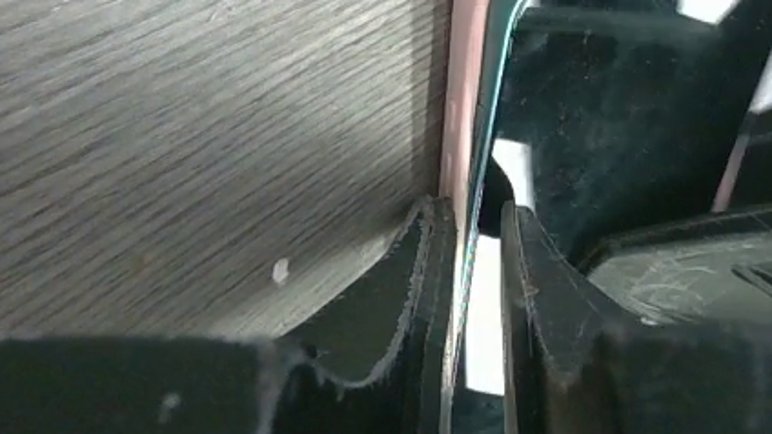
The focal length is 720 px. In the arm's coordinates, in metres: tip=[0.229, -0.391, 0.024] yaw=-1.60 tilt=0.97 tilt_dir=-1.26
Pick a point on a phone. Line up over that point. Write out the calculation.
Phone: at (634, 104)
Where the gripper would land: (431, 194)
Error right in the image ≈ 0.034 m
Error up in the image ≈ 0.017 m
Image right, in the arm's axes = (cos(yaw), sin(yaw)) = (cos(-1.60), sin(-1.60)) = (-0.029, -1.000)
Image up, in the arm's axes = (-sin(yaw), cos(yaw)) = (1.000, -0.029)
Move = error right * image right + error up * image up = 0.034 * (-0.029, -1.000) + 0.017 * (1.000, -0.029) = (0.016, -0.034) m
Target = tip + move = (0.229, -0.391) + (0.016, -0.034) = (0.245, -0.425) m
Distance to move = sqrt(0.016^2 + (-0.034)^2) = 0.038 m
Already lined up (within 0.02 m)? 0.038 >= 0.02, so no
